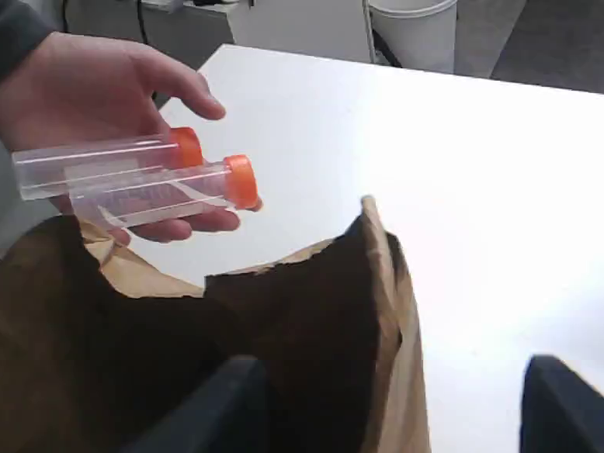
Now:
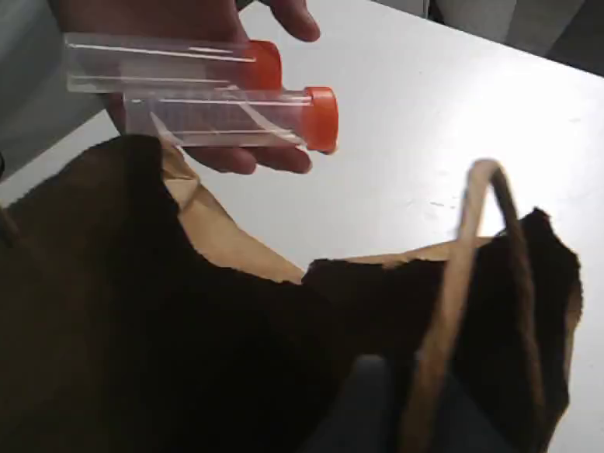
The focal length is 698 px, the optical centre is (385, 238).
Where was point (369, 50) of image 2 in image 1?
[302, 100]
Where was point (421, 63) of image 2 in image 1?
[350, 102]
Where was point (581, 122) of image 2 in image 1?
[497, 127]
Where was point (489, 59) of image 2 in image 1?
[410, 87]
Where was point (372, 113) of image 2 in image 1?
[311, 156]
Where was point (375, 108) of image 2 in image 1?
[313, 150]
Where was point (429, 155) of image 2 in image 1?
[366, 183]
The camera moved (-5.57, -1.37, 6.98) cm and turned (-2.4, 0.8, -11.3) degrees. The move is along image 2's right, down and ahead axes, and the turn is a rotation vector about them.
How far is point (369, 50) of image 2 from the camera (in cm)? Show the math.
In image 1: (302, 100)
Lens distortion: small
Without the rotation = (302, 100) rotated by (2.4, -0.8, 11.3) degrees = (323, 55)
Parallax in x = 323 - 369 = -46 px
Pixels from centre = 323 - 385 = -62 px
Depth = (focal length * move right - pixels from centre * move ahead) / parallax = (698 * (-5.57) - (-62) * 6.98) / (-46) = (-3887.86 - (-432.76)) / (-46) = -3455.1 / (-46) = 75.1 cm
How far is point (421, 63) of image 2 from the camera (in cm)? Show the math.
In image 1: (350, 102)
Lens distortion: small
Without the rotation = (350, 102) rotated by (2.4, -0.8, 11.3) degrees = (370, 66)
Parallax in x = 370 - 421 = -51 px
Pixels from centre = 370 - 385 = -15 px
Depth = (focal length * move right - pixels from centre * move ahead) / parallax = (698 * (-5.57) - (-15) * 6.98) / (-51) = (-3887.86 - (-104.7)) / (-51) = -3783.16 / (-51) = 74.2 cm
